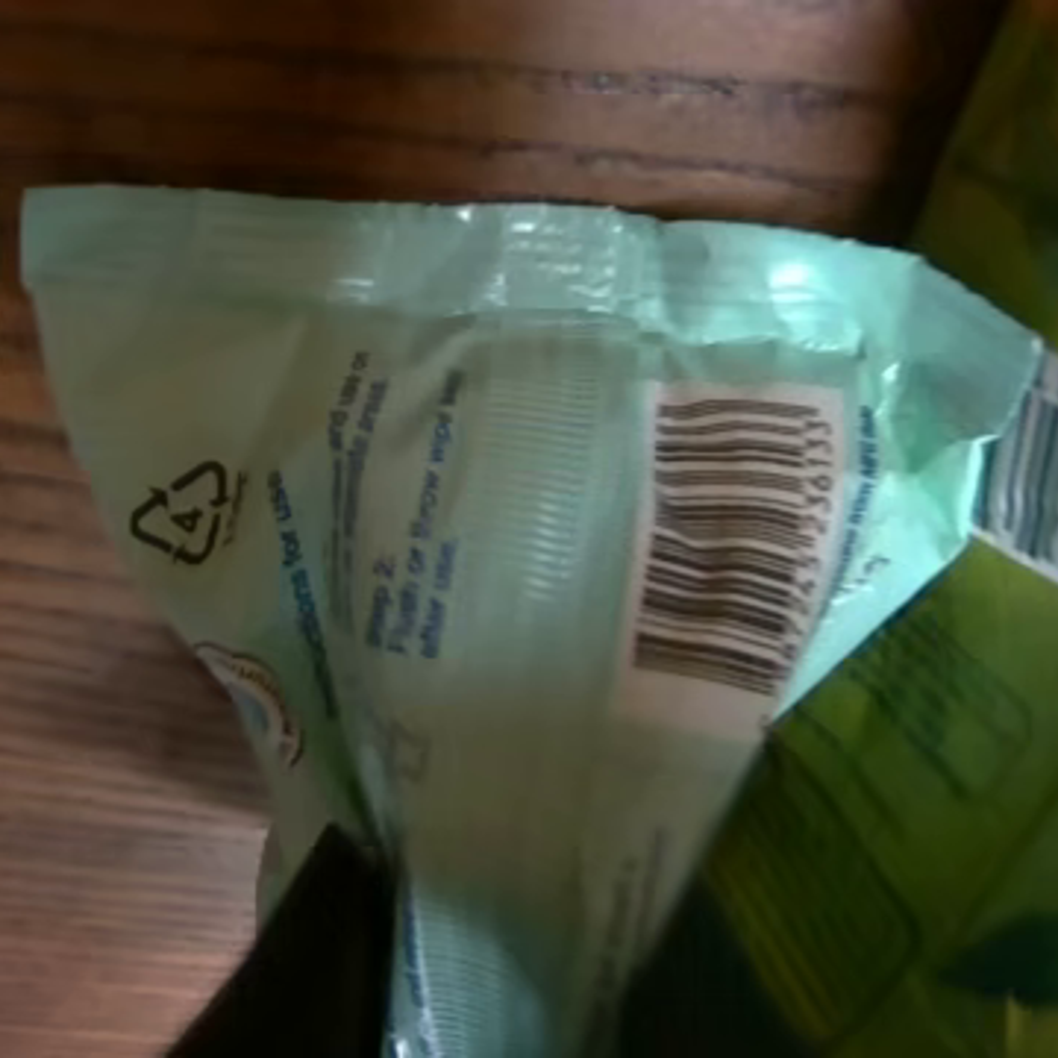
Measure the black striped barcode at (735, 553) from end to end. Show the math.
Actual size ≈ 2.3 cm
Edges: (722, 682), (751, 398)
Size in the image = sqrt((751 - 722)^2 + (682 - 398)^2) = 285 px
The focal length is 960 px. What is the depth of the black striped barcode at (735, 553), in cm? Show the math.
Distance from the camera = focal length * actual size / size in the image = 960 * 2.3 / 285 = 7.7 cm
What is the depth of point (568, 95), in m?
0.080
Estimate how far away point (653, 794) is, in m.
0.073
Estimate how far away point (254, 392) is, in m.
0.085
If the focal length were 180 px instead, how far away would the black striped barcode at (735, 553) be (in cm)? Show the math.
Distance from the camera = focal length * actual size / size in the image = 180 * 2.3 / 285 = 1.5 cm
